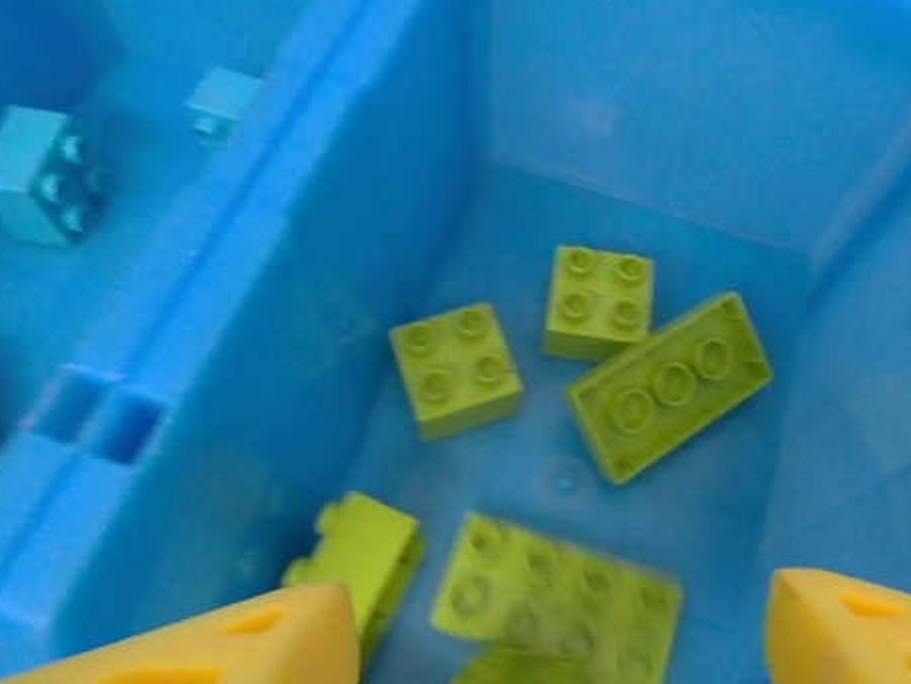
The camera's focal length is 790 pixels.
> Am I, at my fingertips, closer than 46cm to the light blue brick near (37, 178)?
Yep
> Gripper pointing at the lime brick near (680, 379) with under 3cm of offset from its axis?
Nope
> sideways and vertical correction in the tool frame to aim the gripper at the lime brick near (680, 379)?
Right: 4.0cm / down: 5.1cm
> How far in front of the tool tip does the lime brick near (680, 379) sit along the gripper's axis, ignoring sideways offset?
About 14.3cm
